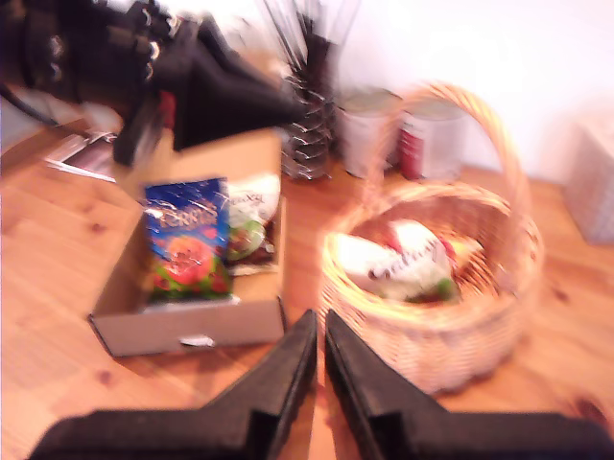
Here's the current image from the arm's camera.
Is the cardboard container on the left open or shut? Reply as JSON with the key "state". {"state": "open"}
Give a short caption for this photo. Snack packets on a wooden table with robot grippers
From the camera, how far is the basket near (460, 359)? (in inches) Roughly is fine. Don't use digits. Fourteen inches.
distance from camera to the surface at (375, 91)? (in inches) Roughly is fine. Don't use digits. Twenty-nine inches.
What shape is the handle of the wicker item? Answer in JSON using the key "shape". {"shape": "arch"}
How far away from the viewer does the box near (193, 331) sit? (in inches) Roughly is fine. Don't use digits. Eighteen inches.
